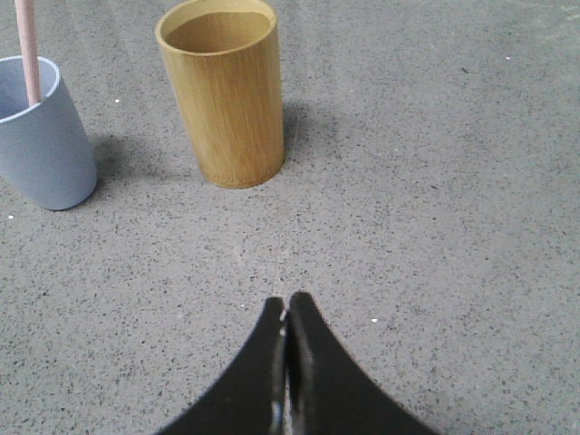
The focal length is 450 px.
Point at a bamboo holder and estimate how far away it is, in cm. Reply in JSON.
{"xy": [227, 63], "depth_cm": 28.7}
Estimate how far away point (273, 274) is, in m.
0.328
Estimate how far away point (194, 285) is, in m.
0.325
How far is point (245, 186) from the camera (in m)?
0.379
